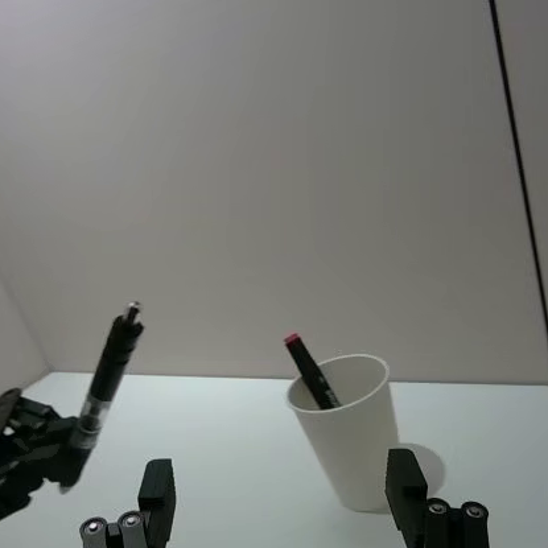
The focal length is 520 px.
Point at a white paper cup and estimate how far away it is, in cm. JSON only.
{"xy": [351, 436], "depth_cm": 40.1}
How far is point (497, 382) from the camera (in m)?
0.542
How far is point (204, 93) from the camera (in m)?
0.579
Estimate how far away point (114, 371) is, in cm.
21.8
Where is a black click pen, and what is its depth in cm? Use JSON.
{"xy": [126, 330], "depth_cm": 20.2}
